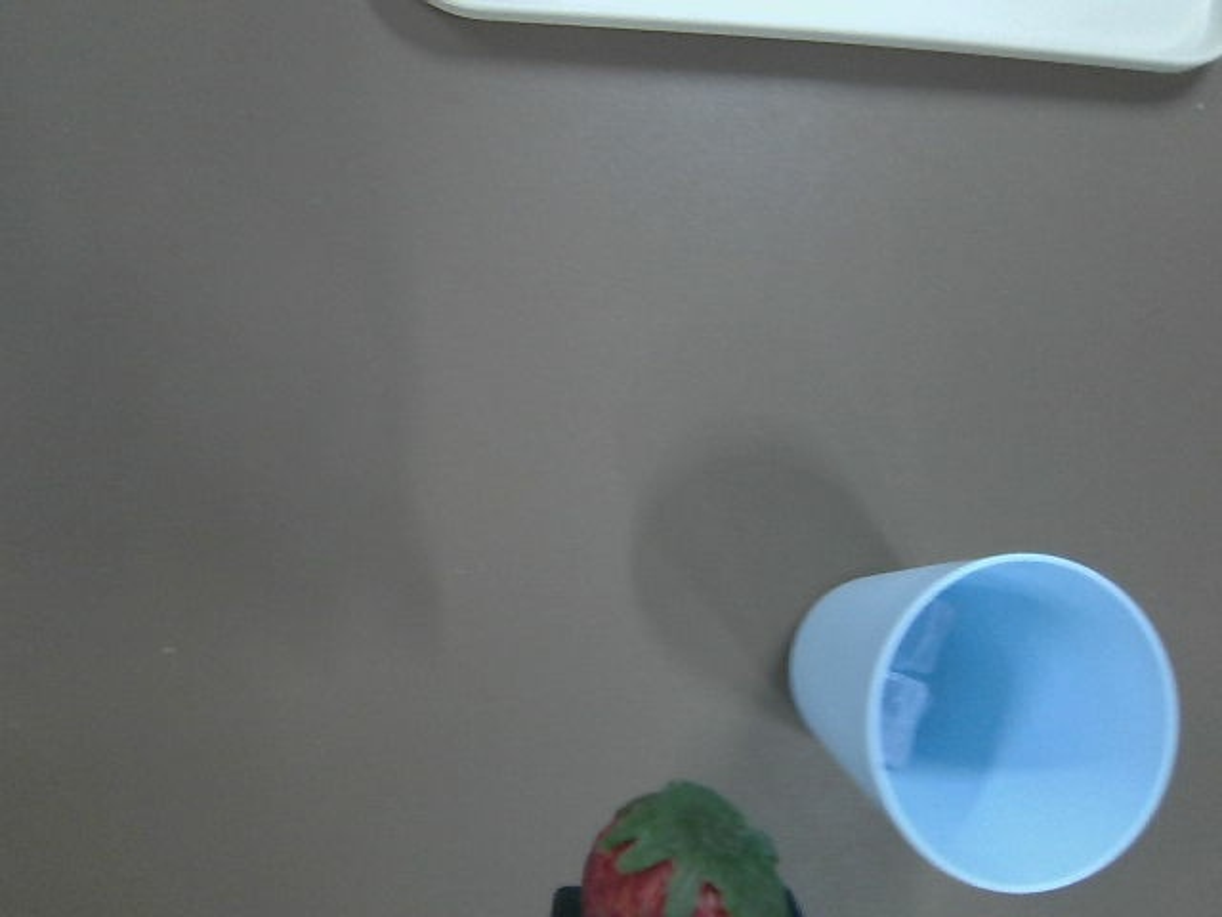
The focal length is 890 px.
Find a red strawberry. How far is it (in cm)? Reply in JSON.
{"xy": [676, 854], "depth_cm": 12.8}
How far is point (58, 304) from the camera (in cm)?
25.6
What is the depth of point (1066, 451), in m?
0.302
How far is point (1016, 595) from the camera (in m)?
0.243
